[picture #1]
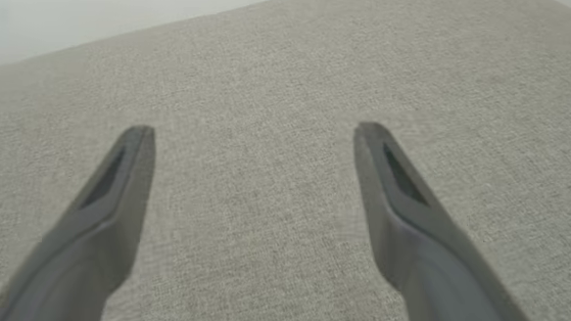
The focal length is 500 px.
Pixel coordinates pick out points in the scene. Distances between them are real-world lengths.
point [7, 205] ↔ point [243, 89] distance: 14.6 cm
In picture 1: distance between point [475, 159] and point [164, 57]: 23.1 cm
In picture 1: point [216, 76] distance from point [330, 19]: 11.5 cm
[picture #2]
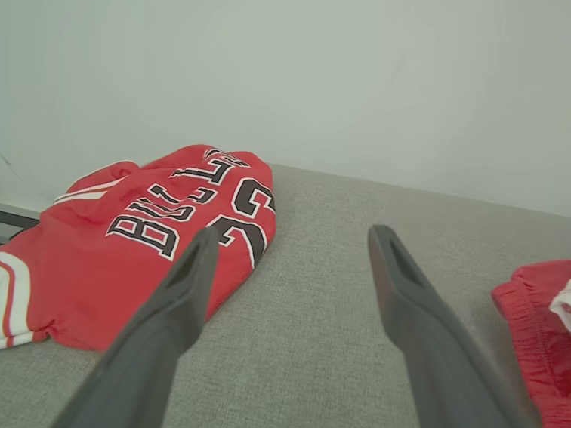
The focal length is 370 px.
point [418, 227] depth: 35.5 cm
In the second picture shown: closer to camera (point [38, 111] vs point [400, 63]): point [400, 63]
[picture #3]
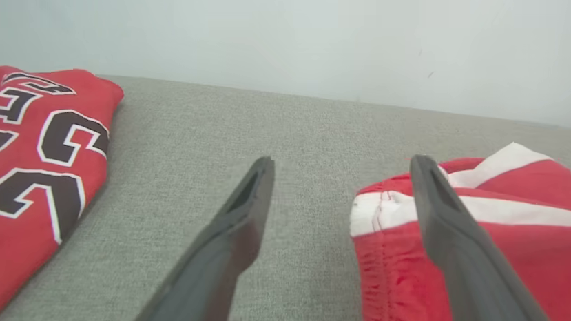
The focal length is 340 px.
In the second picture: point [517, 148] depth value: 55.3 cm
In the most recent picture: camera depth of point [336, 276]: 19.8 cm
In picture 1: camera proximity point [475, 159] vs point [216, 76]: point [475, 159]
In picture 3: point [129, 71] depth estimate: 53.6 cm
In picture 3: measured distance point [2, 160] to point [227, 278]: 21.6 cm
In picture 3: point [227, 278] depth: 7.8 cm
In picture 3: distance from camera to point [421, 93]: 55.7 cm
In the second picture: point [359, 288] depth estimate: 27.2 cm
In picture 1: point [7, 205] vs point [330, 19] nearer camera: point [7, 205]
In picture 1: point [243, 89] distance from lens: 31.5 cm
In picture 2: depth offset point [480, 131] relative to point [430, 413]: 48.6 cm
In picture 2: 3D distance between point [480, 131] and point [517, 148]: 6.3 cm
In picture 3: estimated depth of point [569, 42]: 49.7 cm
